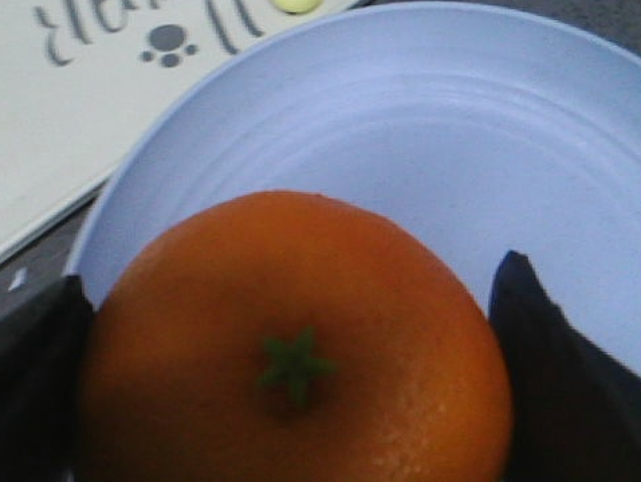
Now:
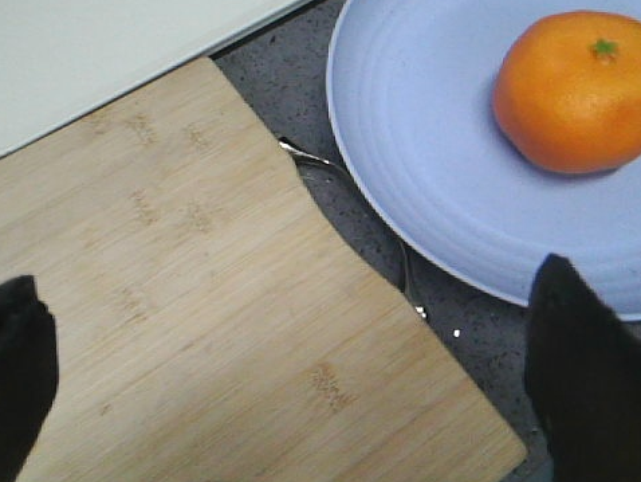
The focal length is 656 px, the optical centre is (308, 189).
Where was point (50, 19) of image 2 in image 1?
out of view
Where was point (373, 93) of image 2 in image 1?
hidden
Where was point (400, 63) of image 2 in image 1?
hidden
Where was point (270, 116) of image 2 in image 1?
hidden
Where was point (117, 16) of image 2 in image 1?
out of view
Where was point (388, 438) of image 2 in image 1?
out of view
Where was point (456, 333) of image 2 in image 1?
out of view
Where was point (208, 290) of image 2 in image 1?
out of view
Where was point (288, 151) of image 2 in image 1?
out of view
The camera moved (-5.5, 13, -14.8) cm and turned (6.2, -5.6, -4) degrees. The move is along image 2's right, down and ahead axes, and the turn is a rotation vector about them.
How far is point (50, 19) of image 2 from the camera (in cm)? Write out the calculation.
Match in image 1: out of view, so can't triangulate
Depth by eye: about 37.4 cm
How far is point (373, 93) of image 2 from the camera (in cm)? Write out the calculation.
Match in image 1: hidden, so can't triangulate
Depth by eye: about 34.2 cm
